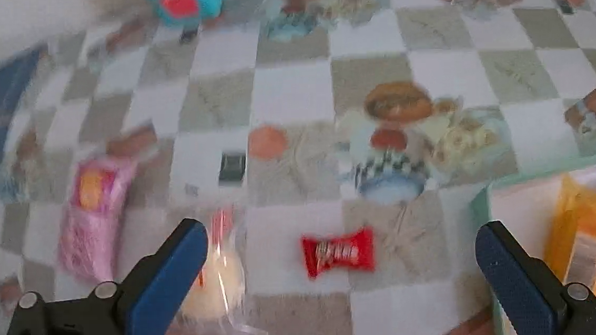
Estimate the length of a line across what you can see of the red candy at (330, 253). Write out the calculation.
Real size: about 4.3 cm
Opposite edges: (303, 257), (374, 248)
Size in pixels = sqrt((374 - 303)^2 + (257 - 248)^2) = 72 px
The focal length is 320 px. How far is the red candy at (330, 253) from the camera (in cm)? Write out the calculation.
Distance = focal length * real size / size in pixels = 320 * 4.3 / 72 = 19.1 cm
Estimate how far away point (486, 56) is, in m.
0.27
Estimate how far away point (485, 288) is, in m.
0.17
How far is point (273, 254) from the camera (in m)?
0.20
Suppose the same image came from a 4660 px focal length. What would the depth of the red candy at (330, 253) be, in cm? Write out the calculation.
Distance = focal length * real size / size in pixels = 4660 * 4.3 / 72 = 278.3 cm
